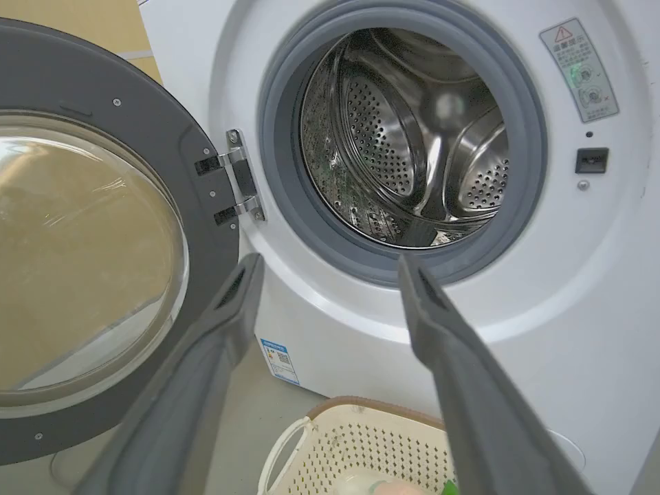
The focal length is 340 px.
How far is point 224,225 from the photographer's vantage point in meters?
0.47

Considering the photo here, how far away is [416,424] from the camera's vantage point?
467 mm

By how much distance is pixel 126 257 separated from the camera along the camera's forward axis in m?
0.39

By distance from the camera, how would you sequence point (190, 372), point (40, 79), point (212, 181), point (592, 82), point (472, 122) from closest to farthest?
point (190, 372)
point (592, 82)
point (40, 79)
point (212, 181)
point (472, 122)

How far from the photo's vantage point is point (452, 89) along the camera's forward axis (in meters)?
0.64

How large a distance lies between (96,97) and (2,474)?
812mm

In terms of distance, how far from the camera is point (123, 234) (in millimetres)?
381

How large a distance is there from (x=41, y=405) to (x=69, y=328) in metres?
0.09

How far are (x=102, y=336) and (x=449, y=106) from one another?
2.244 feet

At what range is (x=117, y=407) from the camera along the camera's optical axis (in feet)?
1.35

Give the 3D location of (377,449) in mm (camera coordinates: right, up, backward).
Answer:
(72, -314, -523)

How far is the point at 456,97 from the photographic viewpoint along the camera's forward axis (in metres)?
0.64

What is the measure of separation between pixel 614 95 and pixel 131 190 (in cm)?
46.1

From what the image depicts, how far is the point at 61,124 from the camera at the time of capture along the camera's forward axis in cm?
32.2

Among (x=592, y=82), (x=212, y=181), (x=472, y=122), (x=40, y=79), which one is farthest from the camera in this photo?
(x=472, y=122)

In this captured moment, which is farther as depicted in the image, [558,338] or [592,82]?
[558,338]

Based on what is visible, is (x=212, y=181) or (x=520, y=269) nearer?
(x=520, y=269)

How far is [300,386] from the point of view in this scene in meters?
0.70

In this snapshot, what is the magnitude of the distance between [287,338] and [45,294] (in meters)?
0.38

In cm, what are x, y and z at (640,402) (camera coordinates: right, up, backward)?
(32.1, -16.1, -34.1)

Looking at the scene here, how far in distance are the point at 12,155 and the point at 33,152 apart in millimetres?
17

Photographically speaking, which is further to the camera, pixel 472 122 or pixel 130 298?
pixel 472 122

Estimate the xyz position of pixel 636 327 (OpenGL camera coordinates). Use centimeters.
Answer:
(28.3, -7.4, -30.7)
